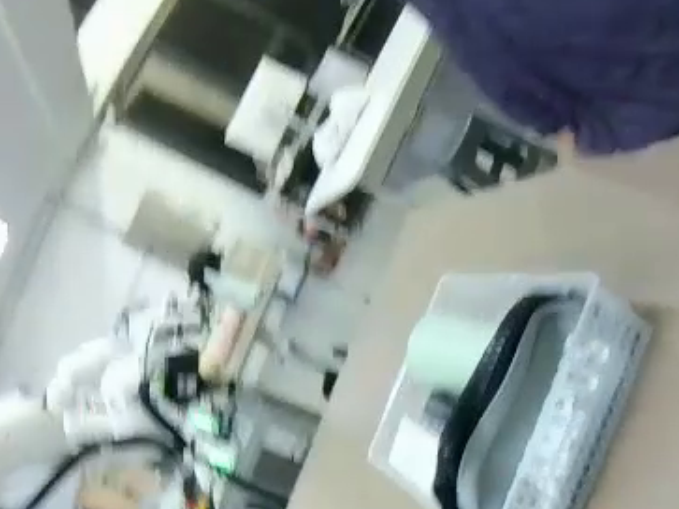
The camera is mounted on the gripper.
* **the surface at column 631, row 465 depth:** 0.43 metres.
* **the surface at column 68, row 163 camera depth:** 5.62 metres.
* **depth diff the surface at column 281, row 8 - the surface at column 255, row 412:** 3.49 metres.
